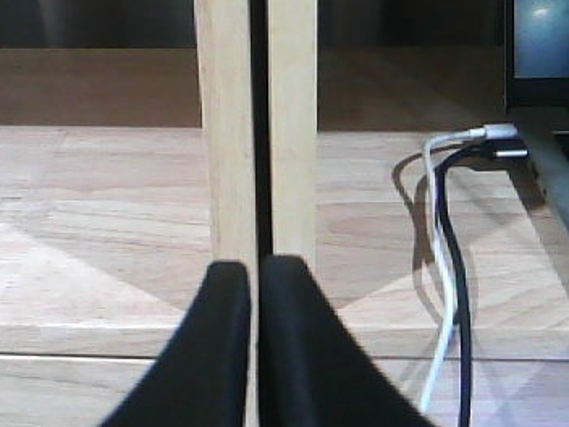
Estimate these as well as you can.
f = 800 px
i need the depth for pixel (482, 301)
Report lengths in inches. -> 14.2 in
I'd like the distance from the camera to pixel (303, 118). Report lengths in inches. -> 11.5 in
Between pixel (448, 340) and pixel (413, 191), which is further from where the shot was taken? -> pixel (413, 191)
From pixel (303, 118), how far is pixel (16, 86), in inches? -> 12.4 in
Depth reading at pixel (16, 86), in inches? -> 21.2 in
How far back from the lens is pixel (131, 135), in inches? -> 18.9 in
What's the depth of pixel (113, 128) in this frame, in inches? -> 19.2 in
